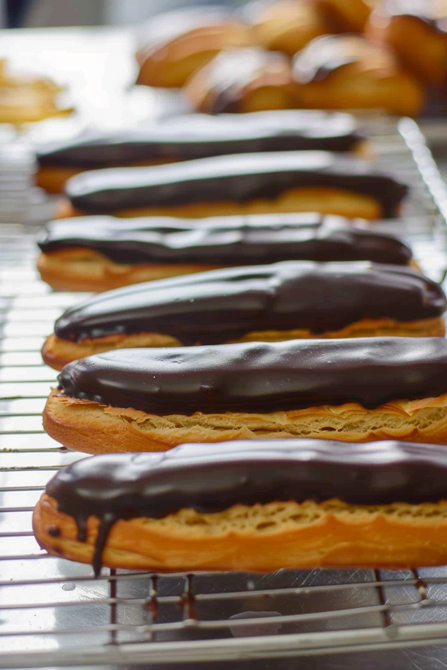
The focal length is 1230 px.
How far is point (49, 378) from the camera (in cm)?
41.3
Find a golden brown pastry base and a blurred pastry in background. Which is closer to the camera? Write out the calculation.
Golden brown pastry base: at (107, 270), depth ~ 44.1 cm
Blurred pastry in background: at (196, 142), depth ~ 51.2 cm
Comparison: 44.1 < 51.2
Closer to the camera: golden brown pastry base
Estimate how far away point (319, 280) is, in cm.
40.3
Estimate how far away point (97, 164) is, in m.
0.510
